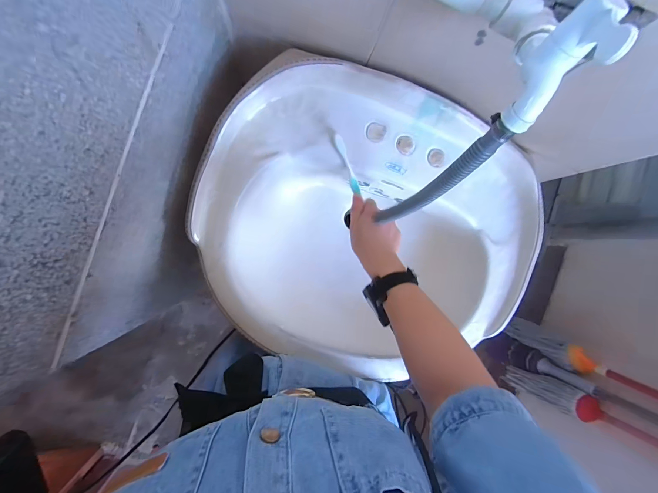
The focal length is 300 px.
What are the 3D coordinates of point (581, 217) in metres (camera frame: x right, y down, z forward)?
(1.024, -0.118, 1.199)

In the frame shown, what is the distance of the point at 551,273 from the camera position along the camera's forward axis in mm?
1242

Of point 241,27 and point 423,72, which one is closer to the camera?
point 423,72

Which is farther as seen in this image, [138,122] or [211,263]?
[211,263]

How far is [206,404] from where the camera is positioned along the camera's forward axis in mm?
355

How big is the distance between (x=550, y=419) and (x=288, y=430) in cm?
117.6

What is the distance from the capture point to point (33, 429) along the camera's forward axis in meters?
1.16

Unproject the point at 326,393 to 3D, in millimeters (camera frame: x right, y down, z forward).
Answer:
(-3, 189, 378)

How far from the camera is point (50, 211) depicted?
24.4 cm

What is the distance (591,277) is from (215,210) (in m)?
1.29

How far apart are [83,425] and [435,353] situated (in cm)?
146.6

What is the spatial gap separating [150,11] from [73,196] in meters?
0.19

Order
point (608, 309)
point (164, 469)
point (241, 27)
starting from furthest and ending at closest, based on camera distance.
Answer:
point (608, 309), point (241, 27), point (164, 469)

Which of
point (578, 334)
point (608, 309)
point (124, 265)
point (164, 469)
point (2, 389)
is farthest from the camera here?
point (578, 334)

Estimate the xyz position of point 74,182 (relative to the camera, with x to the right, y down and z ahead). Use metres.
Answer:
(-0.222, -0.056, 0.259)

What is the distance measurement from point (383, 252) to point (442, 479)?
0.26 m

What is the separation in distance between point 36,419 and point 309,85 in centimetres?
164.0

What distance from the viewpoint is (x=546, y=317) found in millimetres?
1222

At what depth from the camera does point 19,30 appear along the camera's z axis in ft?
0.59

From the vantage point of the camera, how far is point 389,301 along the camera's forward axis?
0.39m

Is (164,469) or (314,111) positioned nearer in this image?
(164,469)

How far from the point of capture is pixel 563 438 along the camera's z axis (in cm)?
94.5

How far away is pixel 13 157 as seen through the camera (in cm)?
20.1
